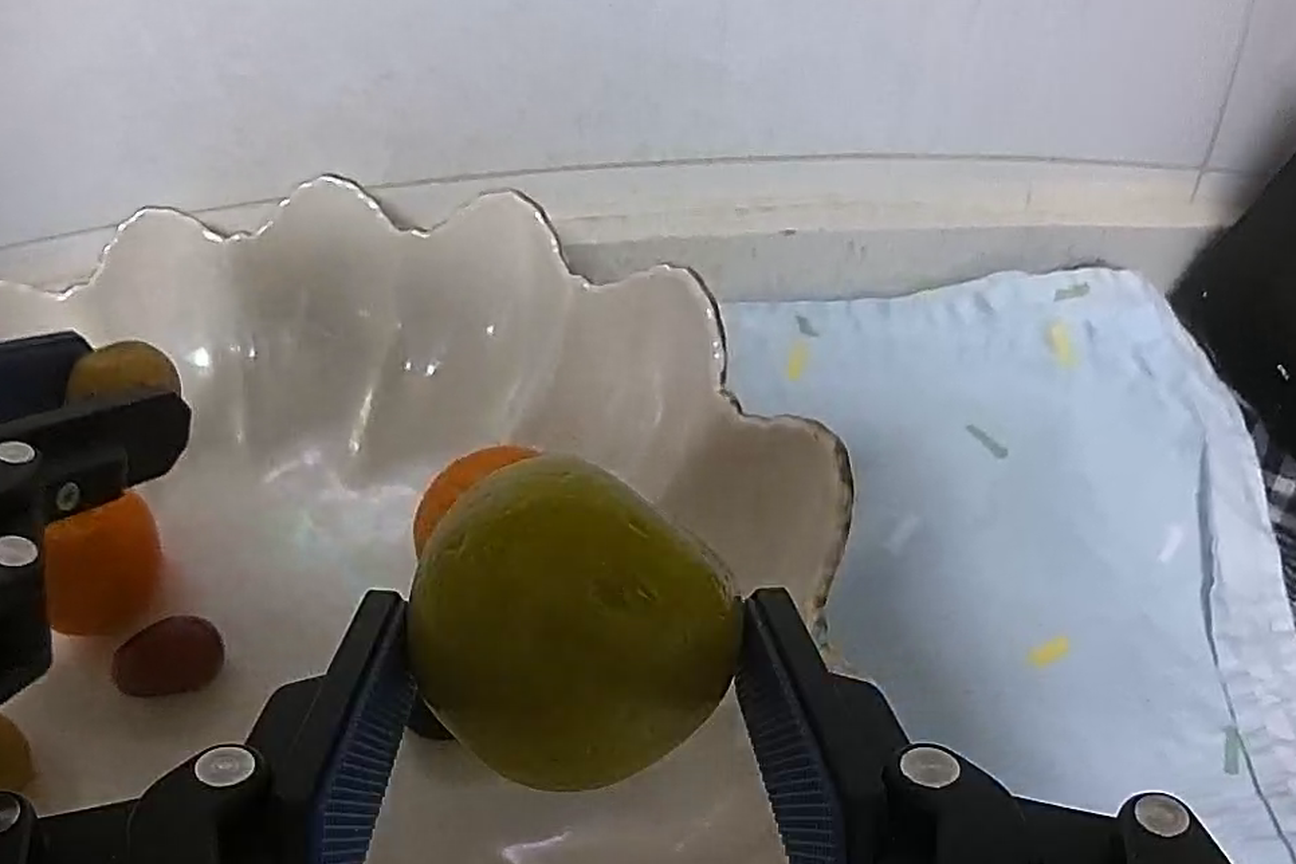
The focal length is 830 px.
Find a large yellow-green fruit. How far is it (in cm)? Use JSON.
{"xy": [574, 632], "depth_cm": 9.9}
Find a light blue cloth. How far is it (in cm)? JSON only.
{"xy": [1059, 589], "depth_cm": 20.0}
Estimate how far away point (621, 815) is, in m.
0.151
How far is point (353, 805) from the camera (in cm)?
8.2
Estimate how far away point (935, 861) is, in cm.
6.0
